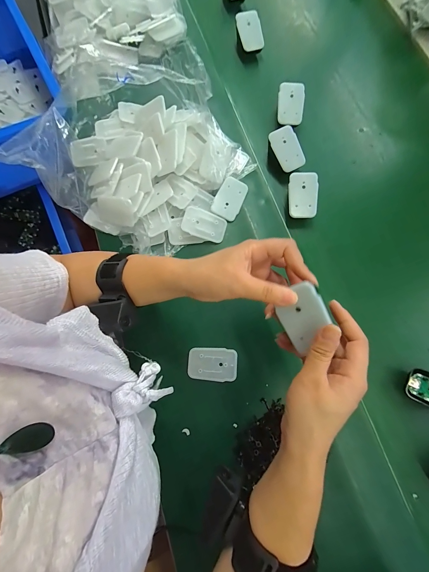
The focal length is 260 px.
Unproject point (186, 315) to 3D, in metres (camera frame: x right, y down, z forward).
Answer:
(-0.041, 0.042, 0.375)

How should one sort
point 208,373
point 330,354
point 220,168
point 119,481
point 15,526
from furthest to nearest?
point 220,168, point 208,373, point 330,354, point 119,481, point 15,526

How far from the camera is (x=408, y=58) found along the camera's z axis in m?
0.54

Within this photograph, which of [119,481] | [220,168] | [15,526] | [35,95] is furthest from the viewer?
[35,95]

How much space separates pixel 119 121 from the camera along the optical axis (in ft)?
1.46

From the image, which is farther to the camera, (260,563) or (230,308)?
(230,308)

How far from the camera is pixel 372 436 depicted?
0.34 meters

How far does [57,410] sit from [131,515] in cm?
9.9

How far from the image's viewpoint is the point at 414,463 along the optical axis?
13.45 inches

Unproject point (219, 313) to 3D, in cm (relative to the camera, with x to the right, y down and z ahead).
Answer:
(0.8, 4.1, 37.9)

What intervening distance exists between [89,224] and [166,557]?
712 mm

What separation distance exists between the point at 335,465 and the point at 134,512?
0.27m

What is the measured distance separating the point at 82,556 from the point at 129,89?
0.58 m

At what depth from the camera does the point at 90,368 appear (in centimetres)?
21.4

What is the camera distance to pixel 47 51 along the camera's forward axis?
471 mm

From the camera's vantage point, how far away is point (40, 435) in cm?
17.7

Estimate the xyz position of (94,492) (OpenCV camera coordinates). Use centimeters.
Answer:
(-8.6, 14.8, 18.5)

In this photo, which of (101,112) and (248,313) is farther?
(101,112)

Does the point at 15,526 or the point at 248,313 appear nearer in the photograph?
the point at 15,526

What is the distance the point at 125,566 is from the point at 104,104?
61.2 centimetres

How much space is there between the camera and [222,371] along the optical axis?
369 mm

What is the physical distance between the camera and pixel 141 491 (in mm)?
215

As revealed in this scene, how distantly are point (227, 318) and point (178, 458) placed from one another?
0.20 m
